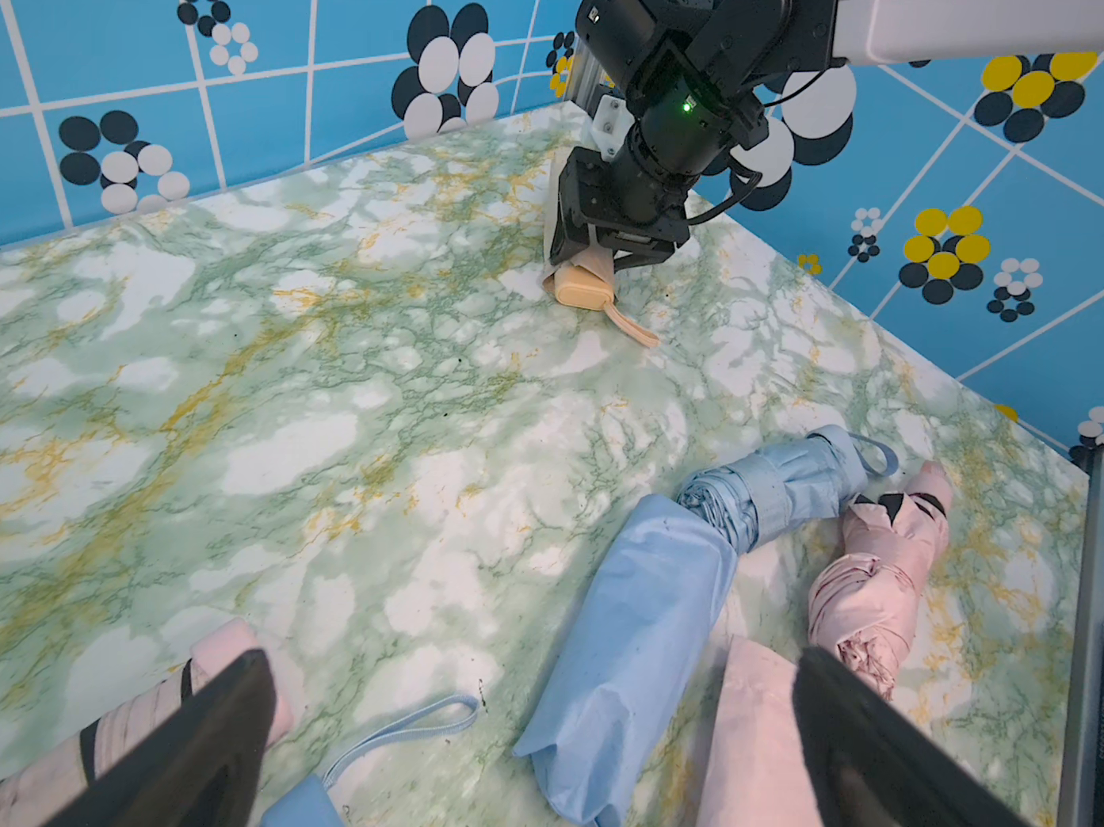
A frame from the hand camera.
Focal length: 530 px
Prompt: Looking at the picture, what's the actual width of the smooth pale blue fabric sleeve at column 632, row 646 in mm? Answer in JSON.
Response: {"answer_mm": 63}

Prompt: How far back from the lens is the smooth pale blue fabric sleeve at column 632, row 646 in mm? Answer in JSON.
Response: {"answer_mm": 271}

